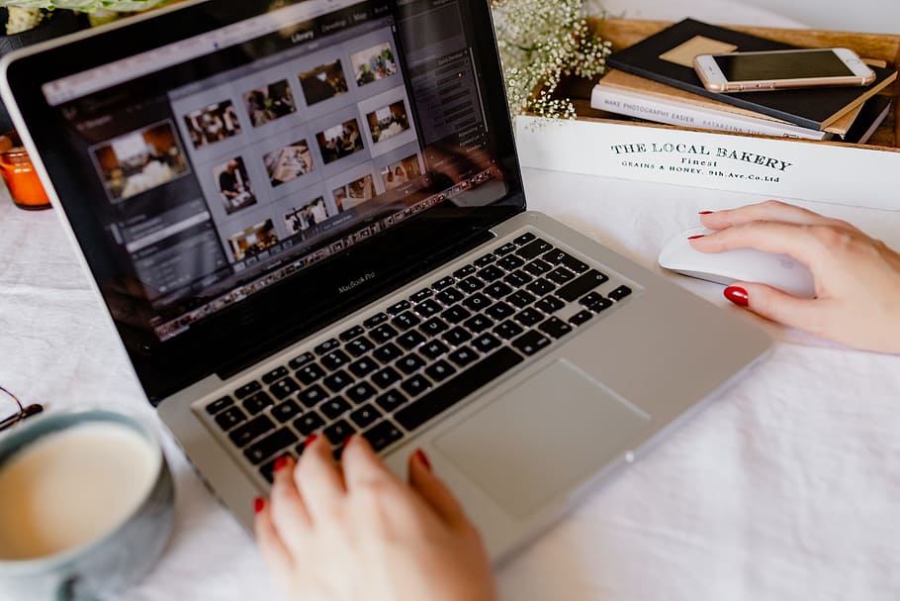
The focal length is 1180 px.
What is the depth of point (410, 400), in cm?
68.1
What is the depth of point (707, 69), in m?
0.92
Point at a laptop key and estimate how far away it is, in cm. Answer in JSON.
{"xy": [457, 388], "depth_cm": 68.7}
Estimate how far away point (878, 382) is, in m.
0.70
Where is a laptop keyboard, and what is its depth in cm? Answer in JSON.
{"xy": [416, 354], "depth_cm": 70.8}
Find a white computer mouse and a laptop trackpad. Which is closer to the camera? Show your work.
White computer mouse: at (738, 265), depth ≈ 76.8 cm
Laptop trackpad: at (541, 438), depth ≈ 65.7 cm
Compare the depths: 65.7 < 76.8
Answer: laptop trackpad
